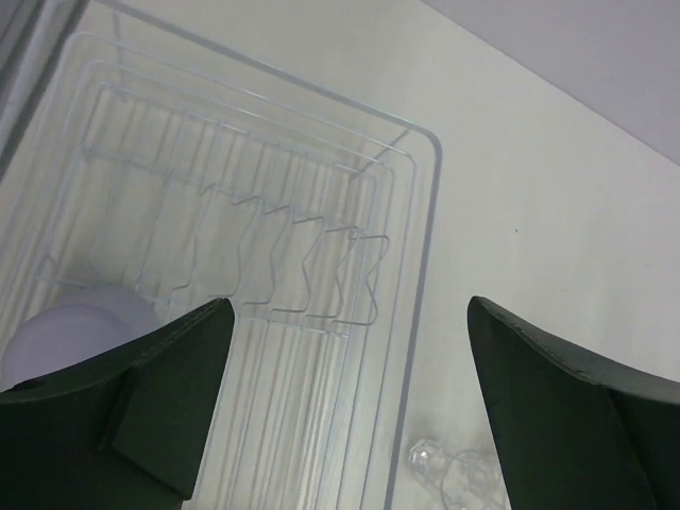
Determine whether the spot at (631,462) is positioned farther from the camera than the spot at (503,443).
Nope.

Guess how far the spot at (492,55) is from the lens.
Approximately 22.3 inches.

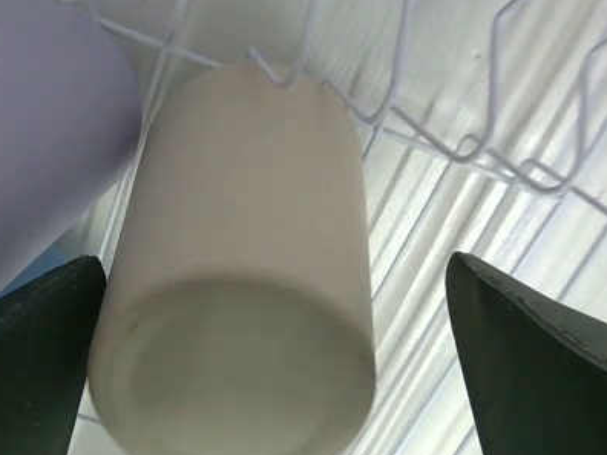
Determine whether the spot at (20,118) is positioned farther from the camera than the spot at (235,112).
Nope.

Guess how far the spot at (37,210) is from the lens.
Approximately 6.0 inches.

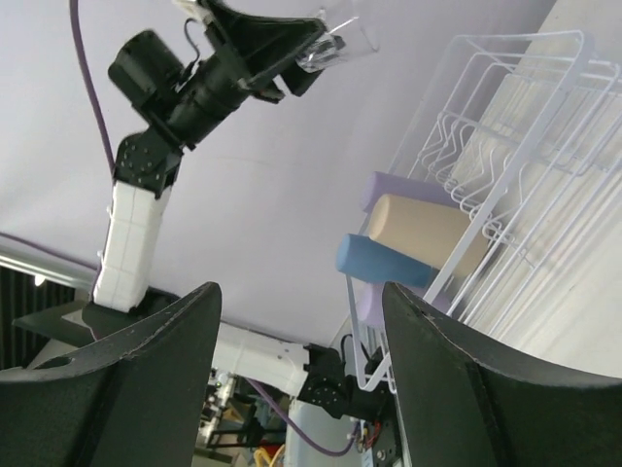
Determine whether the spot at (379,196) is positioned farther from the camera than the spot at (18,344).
Nope.

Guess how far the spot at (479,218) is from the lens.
Approximately 13.0 inches.

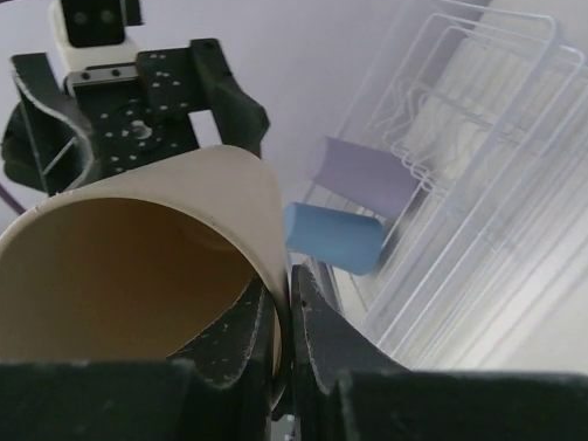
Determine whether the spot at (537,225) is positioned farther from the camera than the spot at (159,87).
Yep.

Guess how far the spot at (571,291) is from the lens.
Approximately 14.8 inches.

